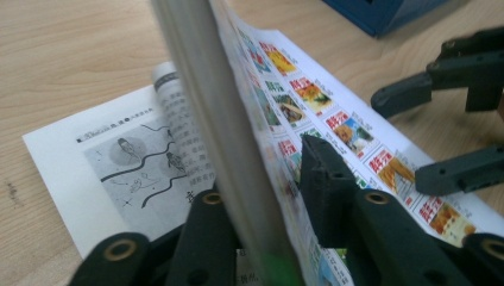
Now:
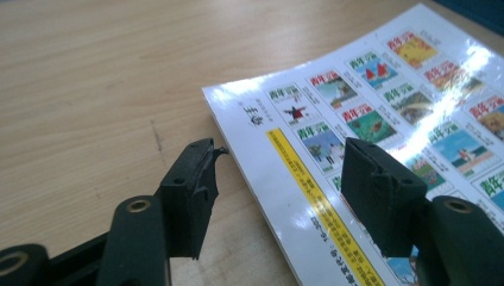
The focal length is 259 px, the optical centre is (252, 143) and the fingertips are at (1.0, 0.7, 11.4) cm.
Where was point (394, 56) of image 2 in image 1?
[265, 55]
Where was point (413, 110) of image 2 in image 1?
[287, 109]
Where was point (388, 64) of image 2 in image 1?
[262, 58]
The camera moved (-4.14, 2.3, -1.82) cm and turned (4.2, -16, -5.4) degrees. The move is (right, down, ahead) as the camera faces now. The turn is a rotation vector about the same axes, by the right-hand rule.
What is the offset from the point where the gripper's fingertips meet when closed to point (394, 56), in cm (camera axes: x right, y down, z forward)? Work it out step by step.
Match in image 1: (265, 55)
Lens distortion: small
Without the rotation = (265, 55) rotated by (-4.2, 16, 5.4) degrees = (347, 76)
Shift in x = 347 - 394 = -47 px
Pixels from centre = 347 - 252 = 95 px
Depth = (focal length × move right - pixels from centre × move ahead) / shift = (259 × (-4.14) - 95 × (-1.82)) / (-47) = (-1072.26 - (-172.9)) / (-47) = -899.36 / (-47) = 19.1 cm
Right of the camera = (x - centre x) × depth / focal length = (394 - 252) × 19.1 / 259 = 10.5 cm
Down from the camera = (y - centre y) × depth / focal length = (56 - 143) × 19.1 / 259 = -6.4 cm
From the fingertips = (right, down, depth) - fingertips = (10.5, -6.4, 19.1) - (1.0, 0.7, 11.4) = (9.5, -7.1, 7.7) cm
Between the fingers? no
